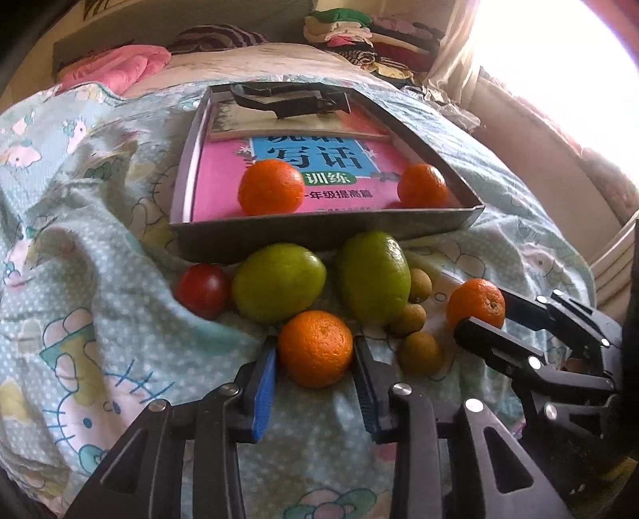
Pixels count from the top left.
### Compared to the larger green fruit at (374, 276), which way vertically is the pink book in the image, down or up?
[A] up
[B] down
A

### From this view, does the larger green fruit at (374, 276) appear narrower than 2.4 cm?
[A] Yes
[B] No
B

### In comparison with the pink book, is the larger green fruit at (374, 276) positioned left or right in the photo?
[A] left
[B] right
B

### To get the pink book over to the box at (320, 236), would it have to go right or left in the image?
[A] right
[B] left
A

